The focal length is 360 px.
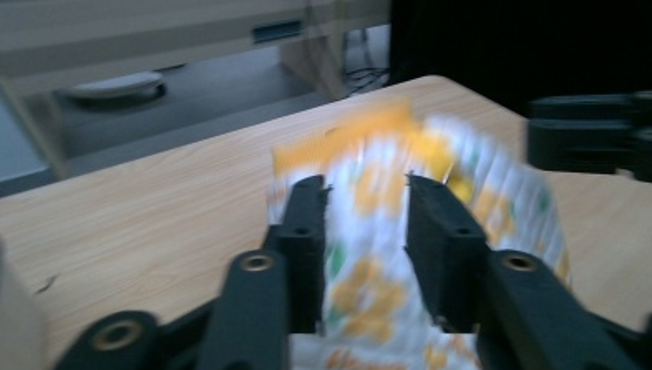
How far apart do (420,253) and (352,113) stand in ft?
1.405

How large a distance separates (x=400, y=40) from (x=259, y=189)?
0.991 meters

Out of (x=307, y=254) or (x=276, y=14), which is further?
(x=276, y=14)

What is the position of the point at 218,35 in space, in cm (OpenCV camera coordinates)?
(-41.0, -56.9, 137.4)

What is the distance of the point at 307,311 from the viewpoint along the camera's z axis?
0.078m

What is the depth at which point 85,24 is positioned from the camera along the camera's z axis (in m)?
1.137

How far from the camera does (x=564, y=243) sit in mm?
326

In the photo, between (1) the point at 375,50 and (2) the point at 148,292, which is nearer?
(2) the point at 148,292

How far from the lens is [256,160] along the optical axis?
41.9 cm

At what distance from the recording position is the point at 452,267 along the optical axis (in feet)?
0.244

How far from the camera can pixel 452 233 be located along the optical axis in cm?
7.3

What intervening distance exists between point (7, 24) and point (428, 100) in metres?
1.227

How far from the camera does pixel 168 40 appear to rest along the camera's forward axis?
4.230ft

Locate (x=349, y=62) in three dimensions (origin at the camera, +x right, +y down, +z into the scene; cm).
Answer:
(11.2, -58.7, 172.1)

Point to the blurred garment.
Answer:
(491, 193)

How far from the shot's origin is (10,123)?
3.836ft

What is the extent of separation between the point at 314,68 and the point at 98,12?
0.930 m
